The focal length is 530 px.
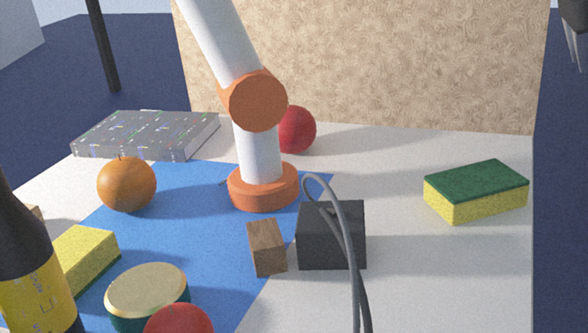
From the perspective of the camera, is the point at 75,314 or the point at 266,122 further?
the point at 266,122

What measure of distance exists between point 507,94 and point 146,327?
81.7cm

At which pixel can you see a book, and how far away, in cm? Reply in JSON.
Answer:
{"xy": [148, 135], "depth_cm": 92.0}

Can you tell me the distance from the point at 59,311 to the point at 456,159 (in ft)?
1.882

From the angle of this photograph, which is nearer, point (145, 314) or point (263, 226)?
point (145, 314)

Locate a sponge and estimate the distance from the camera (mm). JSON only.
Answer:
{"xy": [476, 191], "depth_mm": 643}

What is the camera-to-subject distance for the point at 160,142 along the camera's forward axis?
2.916 feet

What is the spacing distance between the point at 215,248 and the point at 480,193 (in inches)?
13.05

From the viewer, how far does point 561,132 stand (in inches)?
95.84

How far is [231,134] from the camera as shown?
957 millimetres

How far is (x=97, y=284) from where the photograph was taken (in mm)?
613

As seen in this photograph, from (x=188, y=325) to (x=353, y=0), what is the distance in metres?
0.770

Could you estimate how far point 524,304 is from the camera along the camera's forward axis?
0.523 metres

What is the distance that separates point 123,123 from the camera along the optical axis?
98.0 cm

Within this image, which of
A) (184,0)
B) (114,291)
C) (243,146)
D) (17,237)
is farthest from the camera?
(243,146)

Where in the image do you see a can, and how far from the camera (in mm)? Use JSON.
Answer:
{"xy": [144, 294], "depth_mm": 536}

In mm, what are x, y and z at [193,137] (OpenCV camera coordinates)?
(-171, -49, 894)

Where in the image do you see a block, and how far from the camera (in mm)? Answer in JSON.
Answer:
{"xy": [267, 247], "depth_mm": 582}

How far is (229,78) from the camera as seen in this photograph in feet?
2.101

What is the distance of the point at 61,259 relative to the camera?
0.595 m

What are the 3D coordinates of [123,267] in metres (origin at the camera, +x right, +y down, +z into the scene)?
(-0.207, 0.122, 0.637)
